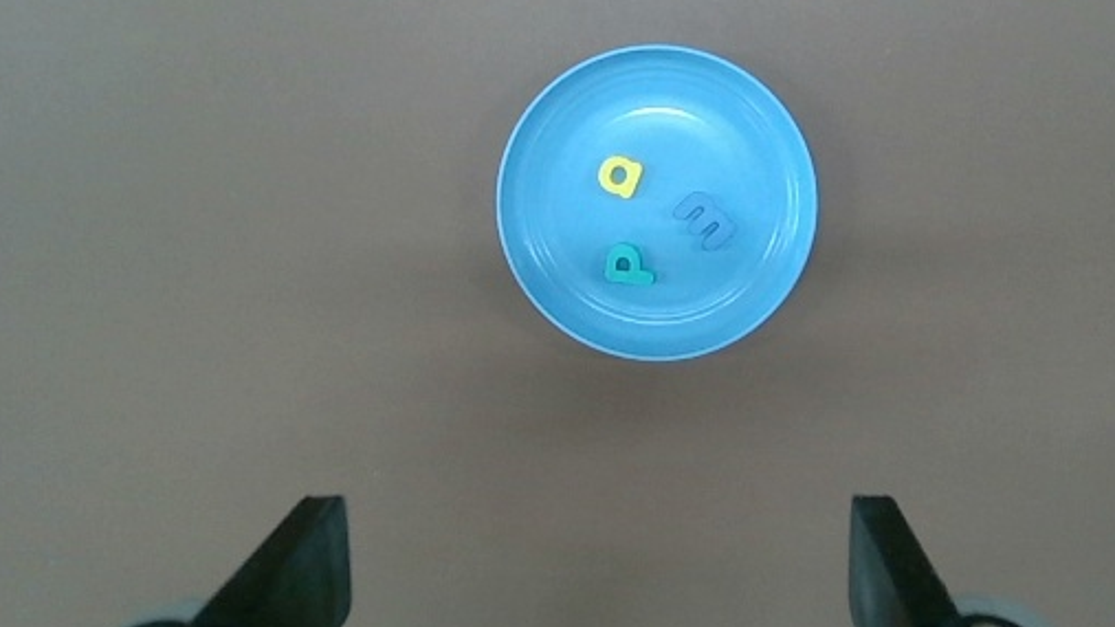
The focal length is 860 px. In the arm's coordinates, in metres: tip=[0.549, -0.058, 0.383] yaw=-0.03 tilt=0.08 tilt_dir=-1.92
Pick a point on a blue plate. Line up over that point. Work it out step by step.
Blue plate: pixel (656, 181)
Where the gripper would land: (656, 187)
Offset right in the picture: about 0.000 m
Offset up in the picture: about 0.004 m
Picture right, in the arm's axes = (cos(yaw), sin(yaw)) = (cos(-0.03), sin(-0.03)) = (1.000, -0.030)
Picture up, in the arm's axes = (-sin(yaw), cos(yaw)) = (0.030, 1.000)
Move = offset right * picture right + offset up * picture up = 0.000 * (1.000, -0.030) + 0.004 * (0.030, 1.000) = (0.000, 0.004) m
New position = tip + move = (0.549, -0.058) + (0.000, 0.004) = (0.549, -0.054) m
Length of the move = sqrt(0.000^2 + 0.004^2) = 0.004 m
Lined up before moving (within 0.02 m)? 0.004 < 0.02, so yes
